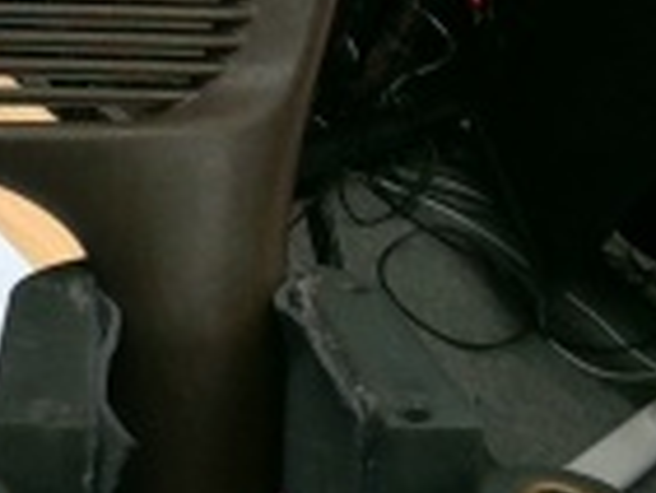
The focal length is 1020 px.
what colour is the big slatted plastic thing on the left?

dark brown

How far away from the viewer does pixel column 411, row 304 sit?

The camera is 1.62 m from pixel column 411, row 304.

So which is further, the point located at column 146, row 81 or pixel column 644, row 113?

I think pixel column 644, row 113.

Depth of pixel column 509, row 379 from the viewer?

It's about 1.57 m away.

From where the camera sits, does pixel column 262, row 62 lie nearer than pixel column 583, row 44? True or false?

True.

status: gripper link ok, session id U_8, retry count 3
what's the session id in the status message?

the session id is U_8.

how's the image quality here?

it's pretty blurry and dim, with heavy shadow towards the upper right.

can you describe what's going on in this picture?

two dark gripper fingers reach in from the bottom, with a big plastic object with slats at its top on the left. behind it, a tangle of thin cables lies across a flat surface. the upper right fades into deep shadow.

